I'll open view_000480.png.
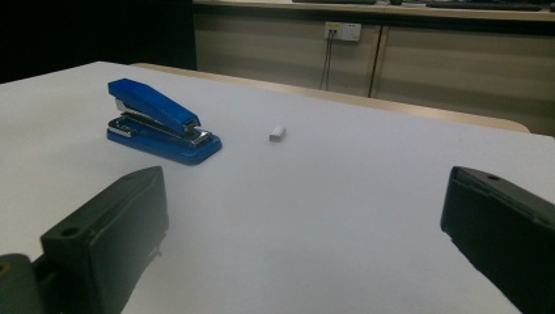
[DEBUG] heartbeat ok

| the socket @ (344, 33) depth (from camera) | 138 cm |
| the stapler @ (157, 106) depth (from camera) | 28 cm |
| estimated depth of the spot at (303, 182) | 25 cm |
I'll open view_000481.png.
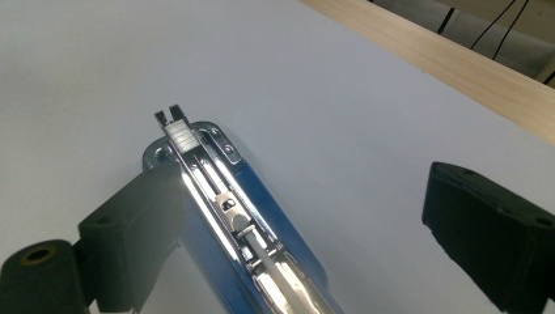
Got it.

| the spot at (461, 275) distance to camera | 15 cm |
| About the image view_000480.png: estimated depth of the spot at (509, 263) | 7 cm |
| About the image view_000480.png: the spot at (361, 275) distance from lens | 17 cm |
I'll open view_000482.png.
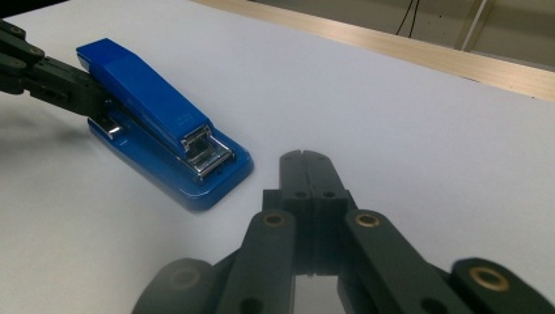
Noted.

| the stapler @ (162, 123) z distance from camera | 15 cm |
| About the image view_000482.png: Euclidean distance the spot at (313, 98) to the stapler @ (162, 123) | 12 cm |
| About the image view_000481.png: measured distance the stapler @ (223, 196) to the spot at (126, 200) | 8 cm |
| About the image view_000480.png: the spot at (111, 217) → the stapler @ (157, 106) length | 24 cm |
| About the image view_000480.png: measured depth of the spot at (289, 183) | 25 cm |
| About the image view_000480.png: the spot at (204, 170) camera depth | 27 cm |
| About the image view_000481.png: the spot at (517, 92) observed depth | 26 cm |
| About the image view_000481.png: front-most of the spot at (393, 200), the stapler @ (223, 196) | the stapler @ (223, 196) |
